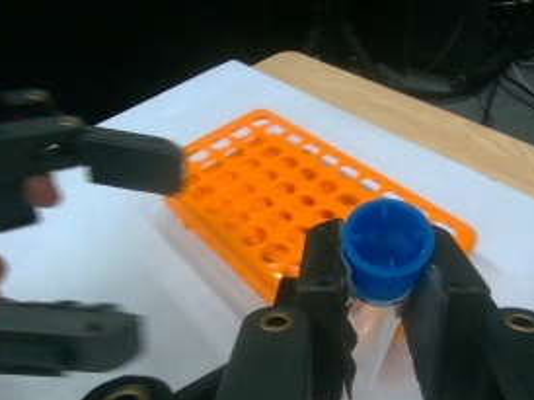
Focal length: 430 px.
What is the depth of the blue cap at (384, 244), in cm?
8.9
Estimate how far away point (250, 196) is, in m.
0.321
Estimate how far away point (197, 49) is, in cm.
119.8
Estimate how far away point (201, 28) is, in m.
1.190
